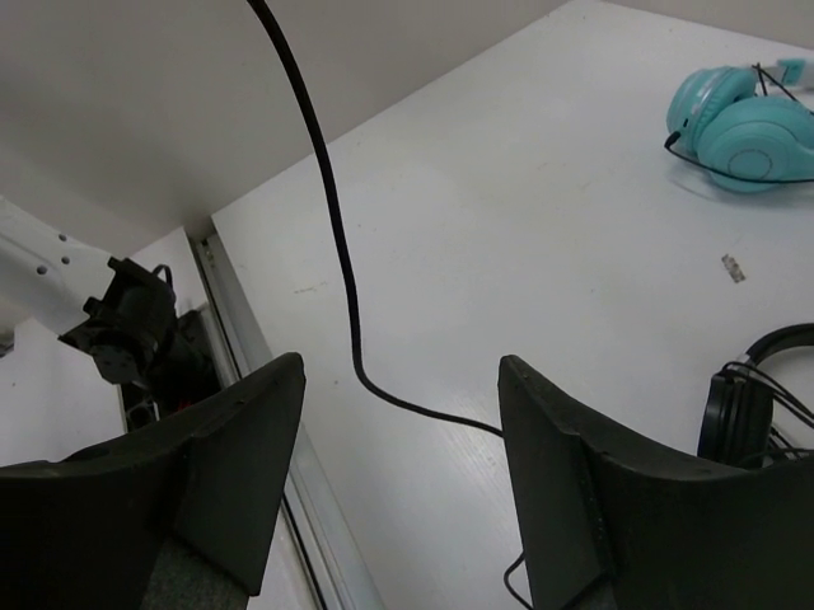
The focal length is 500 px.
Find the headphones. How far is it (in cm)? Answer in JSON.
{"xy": [751, 139], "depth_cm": 42.0}
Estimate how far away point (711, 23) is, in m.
0.650
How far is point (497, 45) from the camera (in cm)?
79.6
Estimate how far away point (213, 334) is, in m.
0.561
